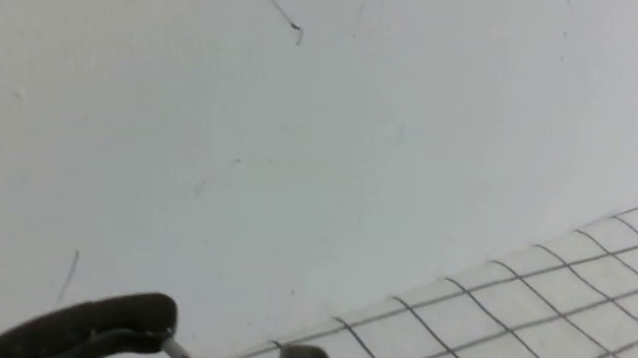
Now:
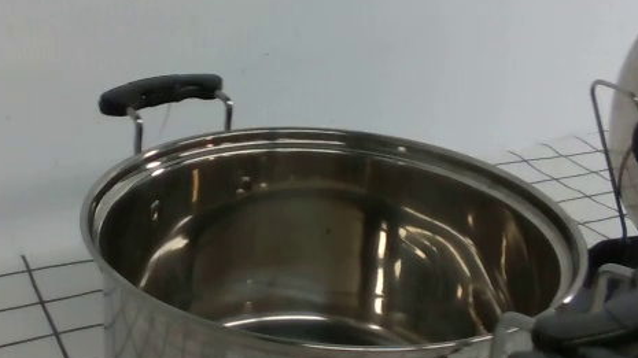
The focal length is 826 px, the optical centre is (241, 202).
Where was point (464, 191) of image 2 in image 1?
out of view
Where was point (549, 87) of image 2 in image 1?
[584, 184]
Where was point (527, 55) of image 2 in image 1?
[565, 150]
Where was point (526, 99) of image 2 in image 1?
[555, 202]
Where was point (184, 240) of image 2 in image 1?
out of view
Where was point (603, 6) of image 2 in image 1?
out of view
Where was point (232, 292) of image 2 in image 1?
out of view
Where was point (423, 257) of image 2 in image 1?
out of view
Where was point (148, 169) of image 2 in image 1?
out of view
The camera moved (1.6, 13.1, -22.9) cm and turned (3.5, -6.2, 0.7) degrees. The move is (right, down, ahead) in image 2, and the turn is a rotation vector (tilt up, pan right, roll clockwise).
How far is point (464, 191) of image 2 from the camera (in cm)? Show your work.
Match in image 1: out of view, so can't triangulate
Depth by eye: about 45.2 cm
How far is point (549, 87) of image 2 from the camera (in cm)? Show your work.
Match in image 1: (584, 184)
Lens distortion: small
With the camera's turn undone = (584, 184) rotated by (-3.5, 6.2, -0.7) degrees = (694, 230)
Shift in x = 694 - 549 = 145 px
Pixels from centre = 694 - 241 = 453 px
Depth = (focal length * move right - pixels from centre * move ahead) / shift = (826 * 1.6 - 453 * (-22.9)) / 145 = (1321.6 - (-10373.7)) / 145 = 11695.3 / 145 = 80.7 cm
